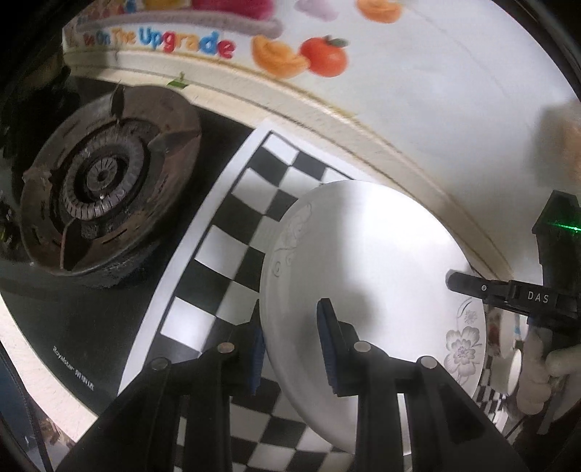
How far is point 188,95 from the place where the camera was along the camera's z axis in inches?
10.23

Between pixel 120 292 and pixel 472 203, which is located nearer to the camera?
pixel 120 292

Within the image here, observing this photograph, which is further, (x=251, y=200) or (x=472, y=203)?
(x=472, y=203)

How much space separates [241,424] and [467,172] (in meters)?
0.443

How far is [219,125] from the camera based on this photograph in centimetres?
24.6

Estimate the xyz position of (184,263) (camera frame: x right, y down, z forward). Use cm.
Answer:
(-9.9, 1.6, 18.7)

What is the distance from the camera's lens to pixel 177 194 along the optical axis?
0.168 meters

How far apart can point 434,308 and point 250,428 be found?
213 mm

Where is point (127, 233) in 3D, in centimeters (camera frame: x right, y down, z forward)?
(-14.3, -1.2, 15.4)

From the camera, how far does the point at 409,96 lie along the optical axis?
203 millimetres

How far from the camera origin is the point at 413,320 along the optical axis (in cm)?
15.7

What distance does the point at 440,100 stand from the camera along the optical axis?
18.2 centimetres

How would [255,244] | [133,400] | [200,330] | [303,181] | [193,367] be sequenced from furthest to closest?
[303,181], [255,244], [200,330], [193,367], [133,400]

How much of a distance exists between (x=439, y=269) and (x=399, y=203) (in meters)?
0.075

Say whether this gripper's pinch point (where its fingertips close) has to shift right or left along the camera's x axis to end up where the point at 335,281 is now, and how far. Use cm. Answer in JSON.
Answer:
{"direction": "right", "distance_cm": 2.9}

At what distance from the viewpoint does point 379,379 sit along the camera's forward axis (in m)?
0.058

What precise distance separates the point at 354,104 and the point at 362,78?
44mm

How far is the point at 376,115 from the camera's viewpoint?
251 millimetres

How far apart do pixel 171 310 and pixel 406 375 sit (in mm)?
189

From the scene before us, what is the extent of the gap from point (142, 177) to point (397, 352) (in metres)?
0.285

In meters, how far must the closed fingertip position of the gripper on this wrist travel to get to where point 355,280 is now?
0.051

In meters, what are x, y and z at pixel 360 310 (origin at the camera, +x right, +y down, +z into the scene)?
(0.050, 0.047, 0.152)

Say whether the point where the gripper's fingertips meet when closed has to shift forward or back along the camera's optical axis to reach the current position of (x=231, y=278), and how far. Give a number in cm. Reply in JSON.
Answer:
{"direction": "forward", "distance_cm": 7.7}

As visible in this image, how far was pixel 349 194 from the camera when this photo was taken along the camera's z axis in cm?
15.3

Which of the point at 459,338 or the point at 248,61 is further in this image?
the point at 248,61

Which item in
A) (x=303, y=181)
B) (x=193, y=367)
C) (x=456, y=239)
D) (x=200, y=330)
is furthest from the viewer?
(x=456, y=239)

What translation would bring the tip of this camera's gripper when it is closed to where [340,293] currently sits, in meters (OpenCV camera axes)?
(0.033, -0.003, 0.016)
